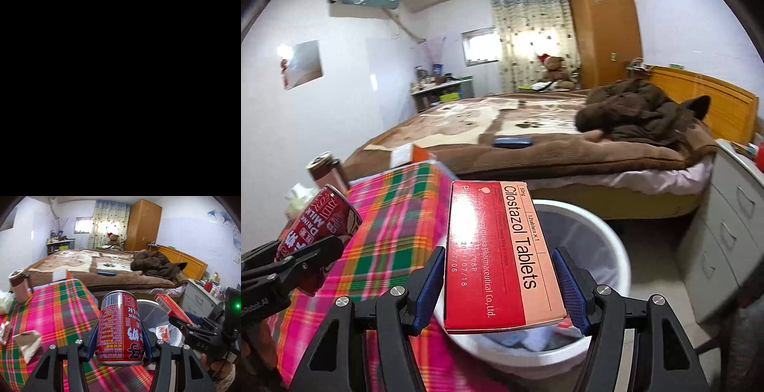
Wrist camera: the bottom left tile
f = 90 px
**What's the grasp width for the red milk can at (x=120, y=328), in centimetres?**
Roughly 4.4 cm.

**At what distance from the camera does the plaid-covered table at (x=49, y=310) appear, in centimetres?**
Roughly 25.0 cm.

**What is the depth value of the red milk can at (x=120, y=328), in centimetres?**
Roughly 8.1 cm.

